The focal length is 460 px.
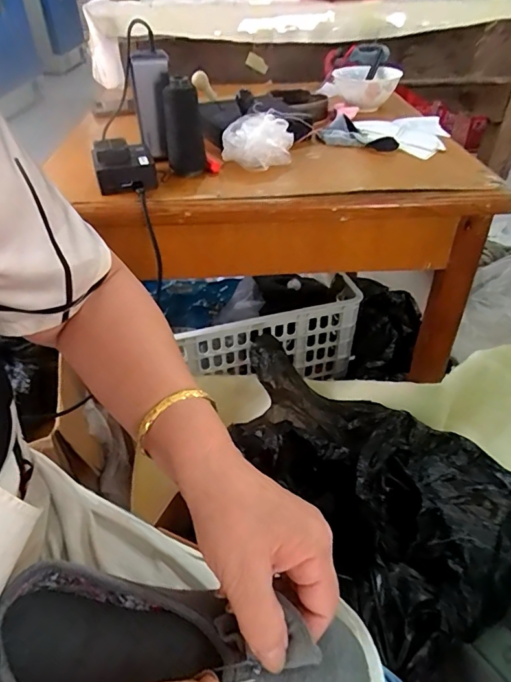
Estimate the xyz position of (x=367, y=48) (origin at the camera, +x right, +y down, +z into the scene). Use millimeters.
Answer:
(229, -598, 938)

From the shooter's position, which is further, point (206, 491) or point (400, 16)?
point (400, 16)

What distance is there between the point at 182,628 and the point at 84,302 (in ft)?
0.783

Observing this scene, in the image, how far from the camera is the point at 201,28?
0.955 meters

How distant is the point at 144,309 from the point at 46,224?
96mm

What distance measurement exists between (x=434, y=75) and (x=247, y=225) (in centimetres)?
85.6

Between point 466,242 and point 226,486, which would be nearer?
point 226,486

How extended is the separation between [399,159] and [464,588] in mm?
570

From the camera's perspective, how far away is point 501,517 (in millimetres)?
606

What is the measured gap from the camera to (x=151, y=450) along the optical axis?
313 millimetres

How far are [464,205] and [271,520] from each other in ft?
1.576

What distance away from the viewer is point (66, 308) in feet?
1.091

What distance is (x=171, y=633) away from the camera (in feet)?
1.005

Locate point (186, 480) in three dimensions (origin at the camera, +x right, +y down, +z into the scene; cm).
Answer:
(-4.2, 8.4, 27.8)

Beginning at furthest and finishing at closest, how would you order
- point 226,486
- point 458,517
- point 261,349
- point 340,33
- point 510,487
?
point 340,33 > point 261,349 > point 510,487 > point 458,517 > point 226,486

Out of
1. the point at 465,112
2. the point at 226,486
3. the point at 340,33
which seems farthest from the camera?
the point at 465,112

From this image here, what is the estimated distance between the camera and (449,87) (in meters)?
1.129

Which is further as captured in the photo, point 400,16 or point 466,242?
point 400,16

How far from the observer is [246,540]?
0.831 feet

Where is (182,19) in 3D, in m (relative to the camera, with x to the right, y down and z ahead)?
(-0.152, -0.669, 0.959)

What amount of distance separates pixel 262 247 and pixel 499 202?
11.73 inches

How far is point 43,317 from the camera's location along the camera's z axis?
1.078 feet

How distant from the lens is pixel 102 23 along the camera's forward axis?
0.962m
